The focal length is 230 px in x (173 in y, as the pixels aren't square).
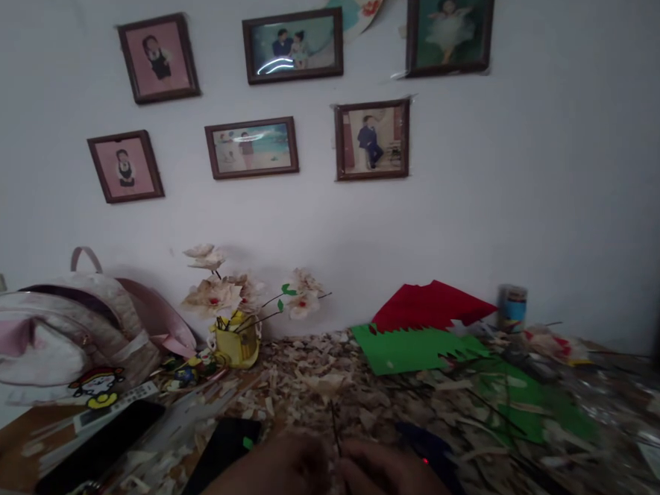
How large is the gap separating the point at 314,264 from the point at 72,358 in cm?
49.4

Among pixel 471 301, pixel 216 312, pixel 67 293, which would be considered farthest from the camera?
pixel 471 301

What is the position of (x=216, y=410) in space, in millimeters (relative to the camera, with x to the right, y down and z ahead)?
(-199, 382, 376)

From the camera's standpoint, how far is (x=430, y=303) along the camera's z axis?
64.6 cm

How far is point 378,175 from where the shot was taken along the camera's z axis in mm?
549

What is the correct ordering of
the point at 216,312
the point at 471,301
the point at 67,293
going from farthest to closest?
1. the point at 471,301
2. the point at 67,293
3. the point at 216,312

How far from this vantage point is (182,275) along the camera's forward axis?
554 mm

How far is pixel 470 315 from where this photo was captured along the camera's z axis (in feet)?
2.205

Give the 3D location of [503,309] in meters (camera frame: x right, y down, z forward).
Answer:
(0.391, 0.195, 0.645)

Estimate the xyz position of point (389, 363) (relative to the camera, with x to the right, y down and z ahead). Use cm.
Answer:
(11.0, 30.7, 49.9)

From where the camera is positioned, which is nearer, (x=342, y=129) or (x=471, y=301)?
(x=342, y=129)

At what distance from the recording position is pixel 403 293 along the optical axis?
0.628m

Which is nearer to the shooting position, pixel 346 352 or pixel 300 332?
pixel 346 352

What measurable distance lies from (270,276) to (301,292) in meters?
0.226

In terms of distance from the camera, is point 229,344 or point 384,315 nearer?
point 229,344

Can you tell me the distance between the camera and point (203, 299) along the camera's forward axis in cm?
30.2

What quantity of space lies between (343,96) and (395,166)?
22.5 centimetres

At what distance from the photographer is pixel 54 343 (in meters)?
0.280

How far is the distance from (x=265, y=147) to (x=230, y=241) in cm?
30.4

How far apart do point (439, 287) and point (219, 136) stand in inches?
27.69

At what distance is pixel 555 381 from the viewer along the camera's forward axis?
534mm

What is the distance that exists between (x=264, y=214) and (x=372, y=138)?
1.040 ft

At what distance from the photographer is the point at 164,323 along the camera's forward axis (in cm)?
54.8
